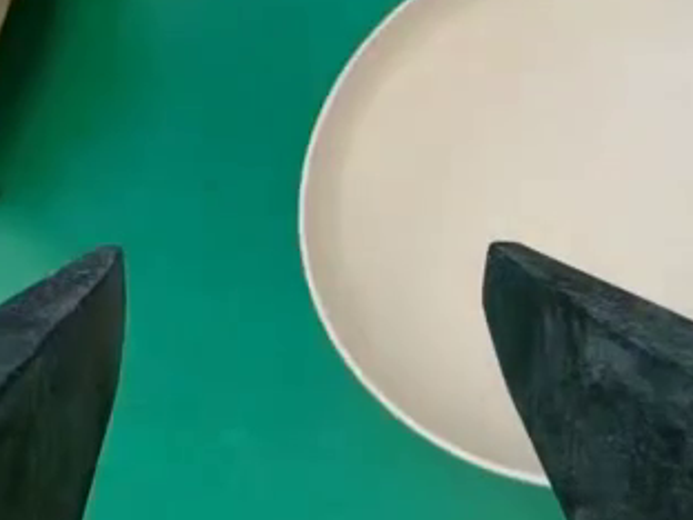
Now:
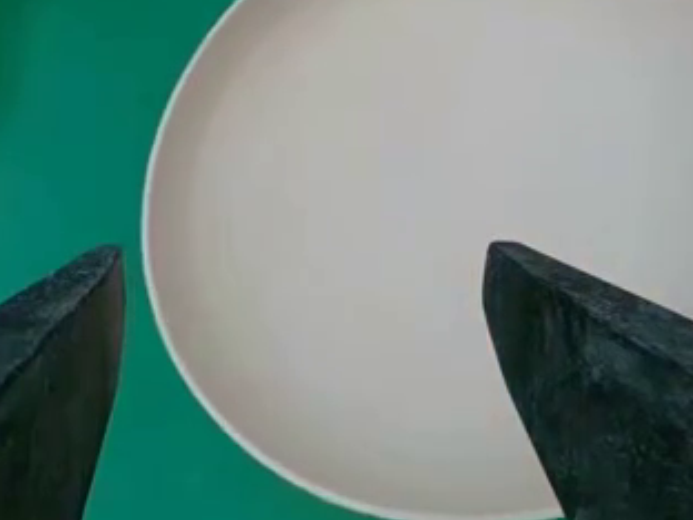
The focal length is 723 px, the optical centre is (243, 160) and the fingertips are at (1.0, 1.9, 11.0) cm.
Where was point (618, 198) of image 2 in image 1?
out of view
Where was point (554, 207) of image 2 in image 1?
[682, 215]
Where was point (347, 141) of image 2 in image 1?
[483, 147]
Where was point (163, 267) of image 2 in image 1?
[318, 251]
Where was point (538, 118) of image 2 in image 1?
[668, 135]
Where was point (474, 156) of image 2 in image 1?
[605, 165]
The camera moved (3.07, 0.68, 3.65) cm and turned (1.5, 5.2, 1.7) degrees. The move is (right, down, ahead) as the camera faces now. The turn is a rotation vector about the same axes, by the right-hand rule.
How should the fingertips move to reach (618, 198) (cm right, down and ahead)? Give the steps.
Same point in image 1: out of view, so can't triangulate
Depth ≈ 20.1 cm
Right of the camera = (x - centre x) * depth / focal length = (618 - 243) * 20.1 / 723 = 10.4 cm
Down from the camera = (y - centre y) * depth / focal length = (198 - 160) * 20.1 / 723 = 1.1 cm
From the fingertips = (right, down, depth) - fingertips = (10.4, 1.1, 20.1) - (1.0, 1.9, 11.0) = (9.4, -0.8, 9.1) cm
Would the fingertips close on that exact spot? no
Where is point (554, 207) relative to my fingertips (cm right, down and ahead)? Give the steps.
Same point in image 1: (682, 215)
Lens distortion: too large to triangulate
Depth ≈ 20.9 cm
Right of the camera = (x - centre x) * depth / focal length = (554 - 243) * 20.9 / 723 = 9.0 cm
Down from the camera = (y - centre y) * depth / focal length = (207 - 160) * 20.9 / 723 = 1.4 cm
From the fingertips = (right, down, depth) - fingertips = (9.0, 1.4, 20.9) - (1.0, 1.9, 11.0) = (8.0, -0.5, 9.9) cm
Would the fingertips close on that exact spot? no
